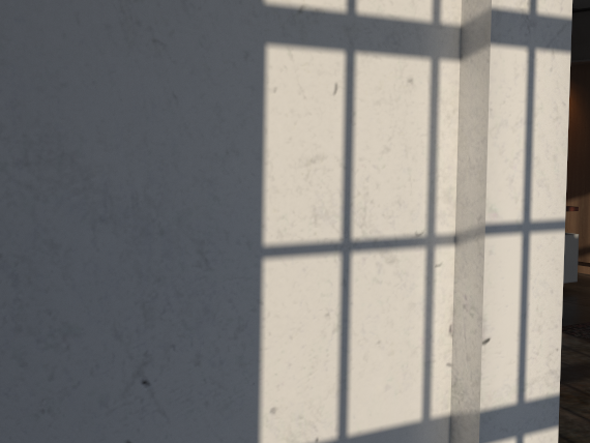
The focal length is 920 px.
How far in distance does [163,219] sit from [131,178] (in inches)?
5.8

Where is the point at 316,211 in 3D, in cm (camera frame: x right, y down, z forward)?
(6, -3, 279)

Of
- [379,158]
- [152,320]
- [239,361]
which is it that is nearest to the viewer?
[152,320]

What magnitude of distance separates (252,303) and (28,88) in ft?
2.94

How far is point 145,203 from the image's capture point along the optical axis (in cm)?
246

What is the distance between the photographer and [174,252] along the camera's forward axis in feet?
8.27

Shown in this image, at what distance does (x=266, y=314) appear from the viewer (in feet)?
8.91

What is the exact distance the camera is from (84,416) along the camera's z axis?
241cm

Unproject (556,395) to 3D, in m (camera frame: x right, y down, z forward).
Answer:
(0.93, 0.62, 3.30)

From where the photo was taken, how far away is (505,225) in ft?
10.1

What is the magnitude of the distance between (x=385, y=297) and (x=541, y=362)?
0.68m

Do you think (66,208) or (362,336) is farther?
(362,336)

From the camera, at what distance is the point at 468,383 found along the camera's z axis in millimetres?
3121

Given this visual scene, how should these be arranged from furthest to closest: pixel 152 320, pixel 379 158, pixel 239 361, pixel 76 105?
1. pixel 379 158
2. pixel 239 361
3. pixel 152 320
4. pixel 76 105

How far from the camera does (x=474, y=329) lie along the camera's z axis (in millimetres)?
3086

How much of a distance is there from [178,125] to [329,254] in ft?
2.15

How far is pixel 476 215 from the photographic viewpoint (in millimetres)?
3056

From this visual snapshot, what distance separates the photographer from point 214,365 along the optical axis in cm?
263

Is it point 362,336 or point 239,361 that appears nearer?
point 239,361

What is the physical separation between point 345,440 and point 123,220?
1055 millimetres

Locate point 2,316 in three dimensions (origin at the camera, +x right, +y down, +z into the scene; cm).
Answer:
(-72, 23, 226)

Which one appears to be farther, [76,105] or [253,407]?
[253,407]

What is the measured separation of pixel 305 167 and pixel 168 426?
2.79 ft
